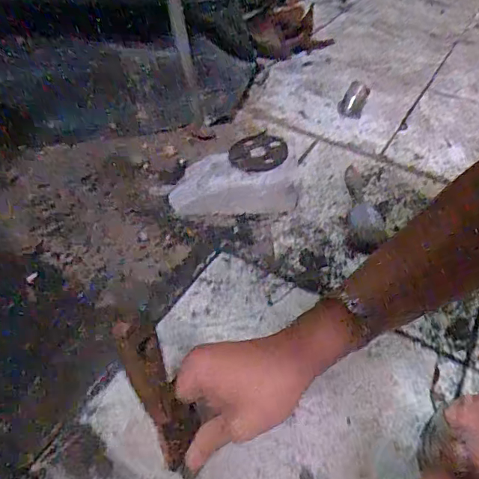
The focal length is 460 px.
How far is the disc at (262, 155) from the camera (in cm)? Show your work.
Endpoints: (229, 161), (288, 146)
Real span ~ 8.1 cm
Apparent span = sqrt((288 - 229)**2 + (161 - 146)**2) = 61 px
Distance = focal length * real span / apparent span = 460 * 8.1 / 61 = 61.1 cm
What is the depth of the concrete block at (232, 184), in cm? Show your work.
Endpoints: (168, 193), (297, 189)
Real span ~ 17.3 cm
Apparent span = sqrt((297 - 168)**2 + (193 - 189)**2) = 129 px
Distance = focal length * real span / apparent span = 460 * 17.3 / 129 = 61.7 cm
